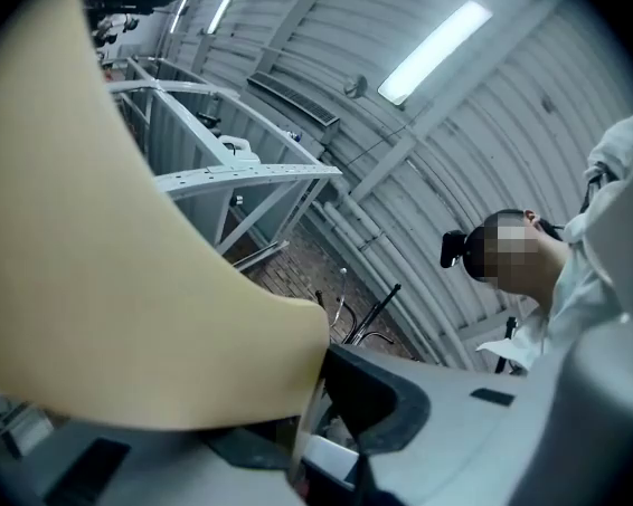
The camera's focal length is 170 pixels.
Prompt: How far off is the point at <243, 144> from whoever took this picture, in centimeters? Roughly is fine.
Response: 62 centimeters

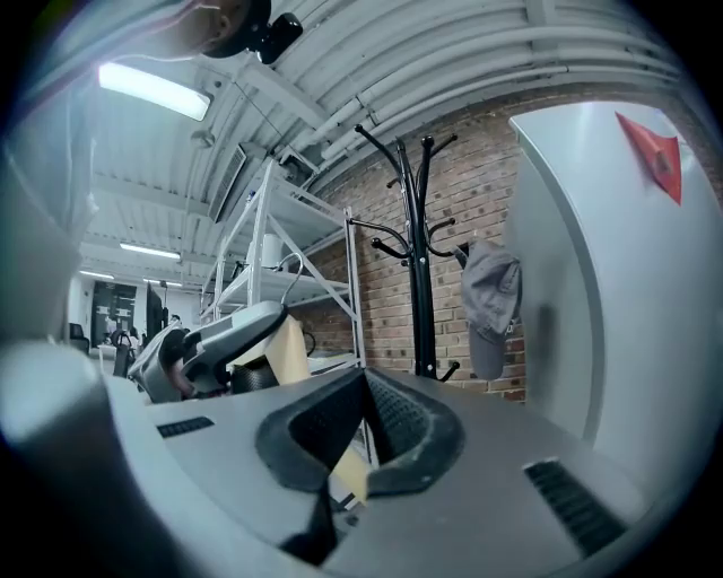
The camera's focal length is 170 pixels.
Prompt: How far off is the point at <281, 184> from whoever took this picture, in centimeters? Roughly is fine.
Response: 74 centimeters

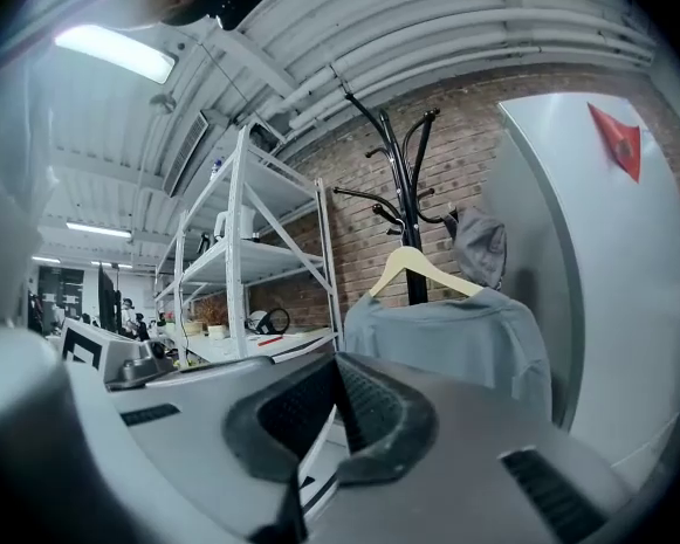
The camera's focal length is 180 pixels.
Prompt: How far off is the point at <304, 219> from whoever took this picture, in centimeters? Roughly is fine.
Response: 128 centimeters

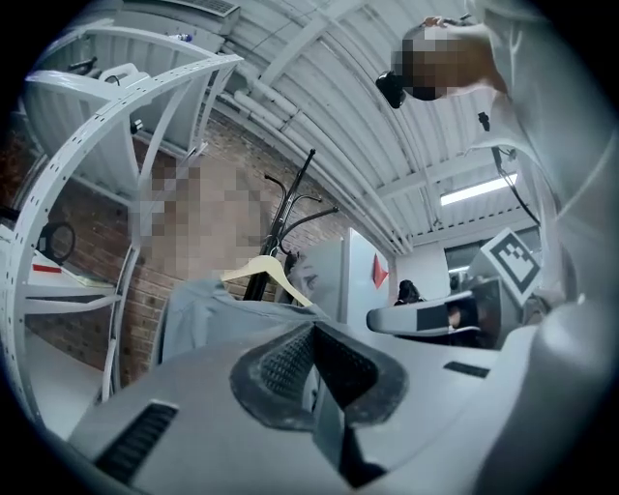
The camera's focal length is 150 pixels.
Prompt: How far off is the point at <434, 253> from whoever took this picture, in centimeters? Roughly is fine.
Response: 264 centimeters

